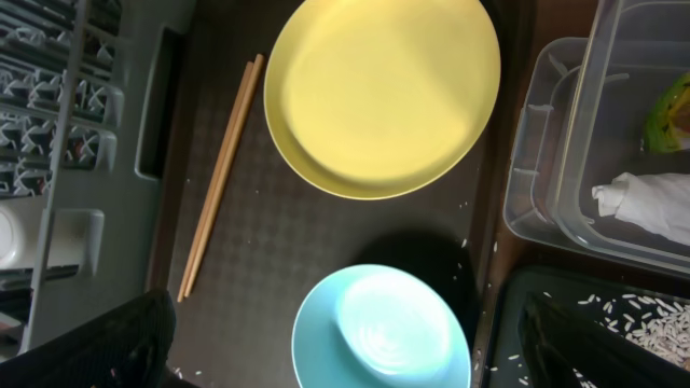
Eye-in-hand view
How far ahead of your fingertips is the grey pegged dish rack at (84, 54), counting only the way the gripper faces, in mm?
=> 228 mm
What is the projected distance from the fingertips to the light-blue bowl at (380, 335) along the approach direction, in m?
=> 0.13 m
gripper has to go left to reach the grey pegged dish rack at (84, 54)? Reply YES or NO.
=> YES
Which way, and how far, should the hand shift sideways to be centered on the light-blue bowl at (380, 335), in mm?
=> right 29 mm
